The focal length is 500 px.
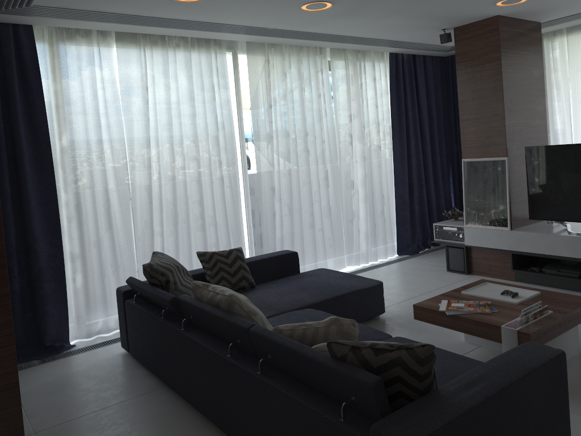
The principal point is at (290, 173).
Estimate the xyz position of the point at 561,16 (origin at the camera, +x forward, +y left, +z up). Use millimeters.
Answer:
(4999, -2703, 1566)

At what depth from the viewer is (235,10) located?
3.91m

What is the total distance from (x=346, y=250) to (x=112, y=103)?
3057mm

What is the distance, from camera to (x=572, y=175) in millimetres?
4471

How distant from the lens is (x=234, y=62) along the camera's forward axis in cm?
511

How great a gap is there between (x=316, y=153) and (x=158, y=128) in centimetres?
179

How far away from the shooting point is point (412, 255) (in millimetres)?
6331

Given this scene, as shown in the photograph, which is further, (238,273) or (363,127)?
(363,127)

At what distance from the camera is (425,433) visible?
62.1 inches

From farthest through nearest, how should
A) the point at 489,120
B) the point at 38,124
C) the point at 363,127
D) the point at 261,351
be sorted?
the point at 363,127, the point at 489,120, the point at 38,124, the point at 261,351

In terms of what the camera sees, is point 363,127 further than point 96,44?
Yes

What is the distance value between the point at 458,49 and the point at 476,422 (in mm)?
4143

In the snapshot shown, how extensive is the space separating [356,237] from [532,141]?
2.16 meters

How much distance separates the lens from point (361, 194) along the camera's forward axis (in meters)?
5.99

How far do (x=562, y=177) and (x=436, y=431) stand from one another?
364cm

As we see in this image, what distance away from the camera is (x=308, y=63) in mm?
5503

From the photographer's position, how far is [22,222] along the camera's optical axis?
386cm

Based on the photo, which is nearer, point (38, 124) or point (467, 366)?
point (467, 366)

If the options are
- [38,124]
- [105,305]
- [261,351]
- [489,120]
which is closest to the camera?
[261,351]

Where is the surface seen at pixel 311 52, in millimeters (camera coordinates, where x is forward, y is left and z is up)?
(5552, -229, 1337)

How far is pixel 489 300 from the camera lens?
3306 mm

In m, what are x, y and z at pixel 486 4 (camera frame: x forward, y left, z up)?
(4.32, -1.69, 1.46)

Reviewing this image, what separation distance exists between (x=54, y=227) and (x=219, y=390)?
2196 millimetres
